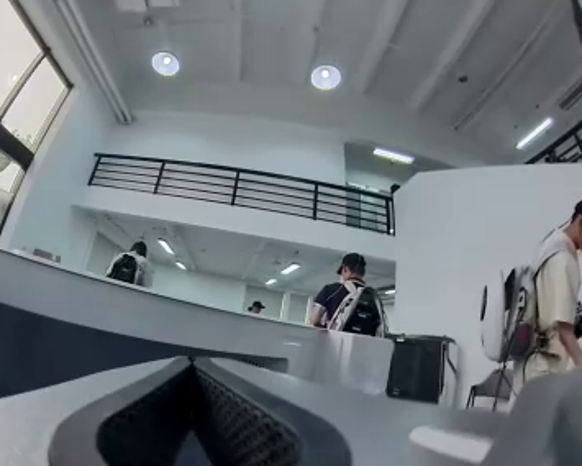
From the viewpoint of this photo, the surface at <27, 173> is 7.5 ft away.
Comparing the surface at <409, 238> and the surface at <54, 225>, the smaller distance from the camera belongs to the surface at <54, 225>.
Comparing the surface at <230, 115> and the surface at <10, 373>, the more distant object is the surface at <230, 115>.
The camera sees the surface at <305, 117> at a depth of 16.7 ft.
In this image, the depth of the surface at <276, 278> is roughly 19.9 ft.
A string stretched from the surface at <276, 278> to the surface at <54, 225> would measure 16.1 ft.
